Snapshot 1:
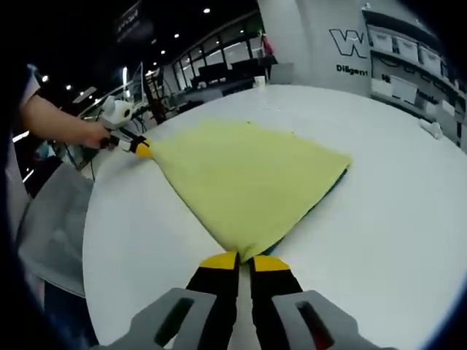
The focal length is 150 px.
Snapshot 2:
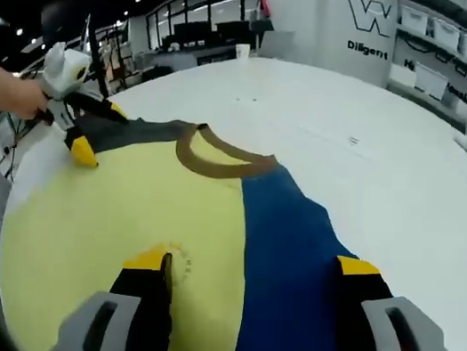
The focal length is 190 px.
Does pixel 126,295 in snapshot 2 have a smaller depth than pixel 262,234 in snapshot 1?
yep

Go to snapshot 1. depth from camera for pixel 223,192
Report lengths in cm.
18

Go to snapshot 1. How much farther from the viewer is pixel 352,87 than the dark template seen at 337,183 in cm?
137

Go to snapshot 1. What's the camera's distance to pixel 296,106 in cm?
44

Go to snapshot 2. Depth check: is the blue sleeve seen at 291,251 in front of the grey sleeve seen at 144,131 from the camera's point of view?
yep

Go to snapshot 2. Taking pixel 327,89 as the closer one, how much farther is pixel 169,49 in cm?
169

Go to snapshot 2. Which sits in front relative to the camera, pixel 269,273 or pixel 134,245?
pixel 269,273

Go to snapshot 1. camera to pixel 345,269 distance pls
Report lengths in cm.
9

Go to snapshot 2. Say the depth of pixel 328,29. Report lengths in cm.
158

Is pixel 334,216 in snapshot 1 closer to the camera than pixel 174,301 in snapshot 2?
nope

